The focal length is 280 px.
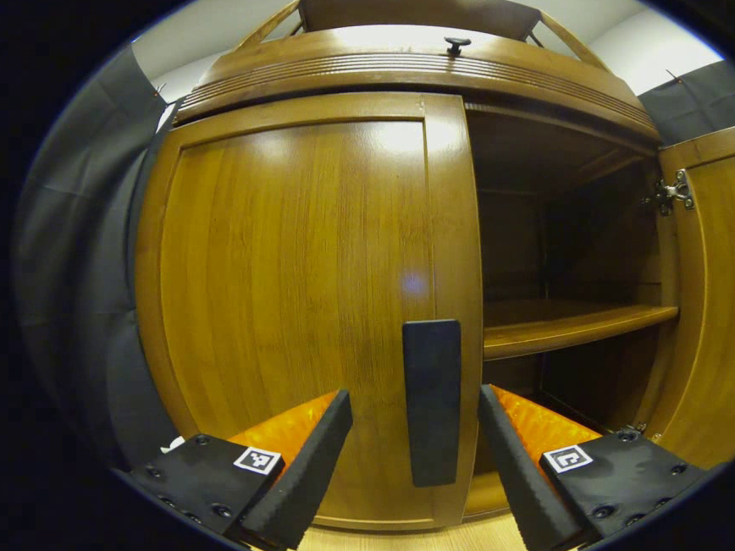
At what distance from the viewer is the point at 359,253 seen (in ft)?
0.535

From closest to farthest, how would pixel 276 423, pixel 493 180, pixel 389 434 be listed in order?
1. pixel 276 423
2. pixel 389 434
3. pixel 493 180

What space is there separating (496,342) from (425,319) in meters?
0.074

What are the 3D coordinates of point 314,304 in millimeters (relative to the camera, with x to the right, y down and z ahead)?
(-33, 20, 164)

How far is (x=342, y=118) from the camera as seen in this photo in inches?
6.56

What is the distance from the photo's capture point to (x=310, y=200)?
0.165 m

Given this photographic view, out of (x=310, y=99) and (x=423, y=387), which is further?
(x=310, y=99)

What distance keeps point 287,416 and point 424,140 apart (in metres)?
0.206

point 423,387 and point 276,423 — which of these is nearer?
point 276,423

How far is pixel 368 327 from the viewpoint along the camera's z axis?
0.531 feet

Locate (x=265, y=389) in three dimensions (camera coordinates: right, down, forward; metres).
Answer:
(-0.074, 0.089, 0.165)

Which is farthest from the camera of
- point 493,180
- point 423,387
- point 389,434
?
point 493,180

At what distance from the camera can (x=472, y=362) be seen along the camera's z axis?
6.21 inches

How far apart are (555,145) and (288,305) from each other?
31.6 cm

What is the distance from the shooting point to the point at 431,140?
0.535 feet

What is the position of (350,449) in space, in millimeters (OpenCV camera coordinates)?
(-19, 145, 162)

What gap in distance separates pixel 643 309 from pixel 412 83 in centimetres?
36.8

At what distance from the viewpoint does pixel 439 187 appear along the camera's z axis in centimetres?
16.2

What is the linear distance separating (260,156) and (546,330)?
0.934 feet

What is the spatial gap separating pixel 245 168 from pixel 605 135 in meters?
0.339

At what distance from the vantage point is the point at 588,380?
0.328m

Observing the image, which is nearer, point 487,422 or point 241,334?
point 487,422

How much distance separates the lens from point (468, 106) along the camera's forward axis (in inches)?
6.84
